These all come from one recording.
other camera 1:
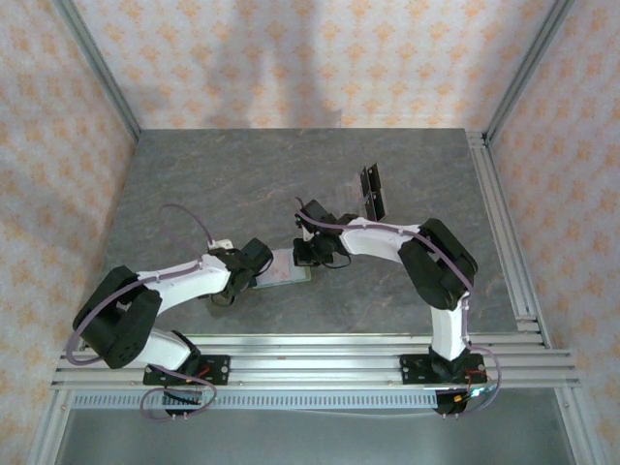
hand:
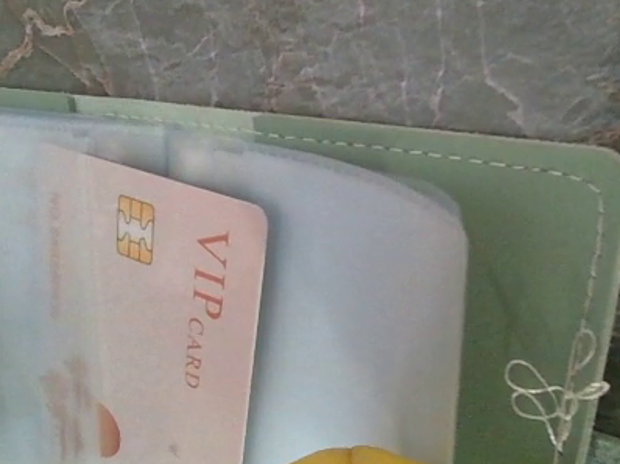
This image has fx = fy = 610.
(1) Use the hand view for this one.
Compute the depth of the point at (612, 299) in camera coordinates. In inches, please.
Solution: 3.2 inches
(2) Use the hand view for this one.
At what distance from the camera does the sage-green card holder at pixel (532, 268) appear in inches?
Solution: 3.4 inches
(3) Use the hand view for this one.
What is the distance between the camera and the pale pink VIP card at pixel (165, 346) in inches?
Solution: 4.6 inches
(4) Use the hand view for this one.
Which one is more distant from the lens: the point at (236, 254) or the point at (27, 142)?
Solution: the point at (27, 142)
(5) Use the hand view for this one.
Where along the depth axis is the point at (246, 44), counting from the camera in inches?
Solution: 4.1 inches
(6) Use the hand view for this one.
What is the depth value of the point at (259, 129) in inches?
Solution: 4.2 inches
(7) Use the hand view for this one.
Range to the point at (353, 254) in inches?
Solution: 3.6 inches
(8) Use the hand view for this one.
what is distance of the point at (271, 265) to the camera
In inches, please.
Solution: 3.9 inches
